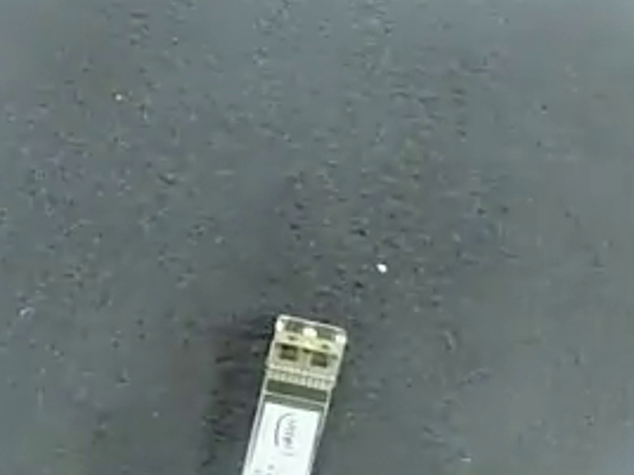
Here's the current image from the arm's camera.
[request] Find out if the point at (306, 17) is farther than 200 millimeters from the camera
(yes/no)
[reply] no
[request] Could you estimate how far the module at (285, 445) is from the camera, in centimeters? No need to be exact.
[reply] approximately 9 centimeters
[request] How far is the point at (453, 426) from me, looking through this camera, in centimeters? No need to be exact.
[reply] approximately 10 centimeters
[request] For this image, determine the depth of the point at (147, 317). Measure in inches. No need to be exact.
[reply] approximately 4 inches
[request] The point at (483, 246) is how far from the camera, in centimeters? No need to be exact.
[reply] approximately 11 centimeters
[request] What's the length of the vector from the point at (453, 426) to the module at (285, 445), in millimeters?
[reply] approximately 38 millimeters
